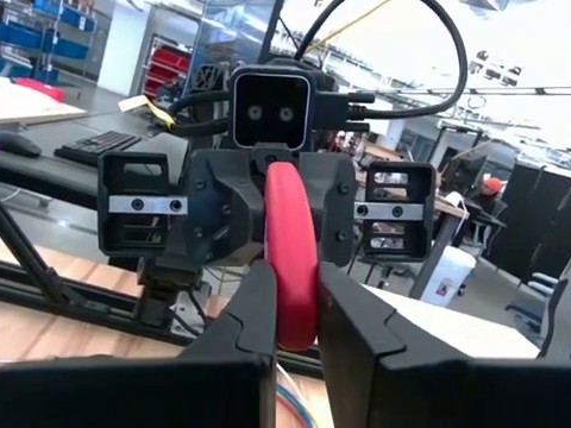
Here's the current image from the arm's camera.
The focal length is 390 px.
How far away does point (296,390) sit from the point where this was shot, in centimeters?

57.7 centimeters.

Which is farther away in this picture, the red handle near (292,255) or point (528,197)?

Point (528,197).

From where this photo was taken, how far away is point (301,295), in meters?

0.097 meters.

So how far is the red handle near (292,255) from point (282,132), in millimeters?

137 millimeters.

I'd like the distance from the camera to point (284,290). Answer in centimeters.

9.7 centimeters.

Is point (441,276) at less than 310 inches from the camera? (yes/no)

Yes.

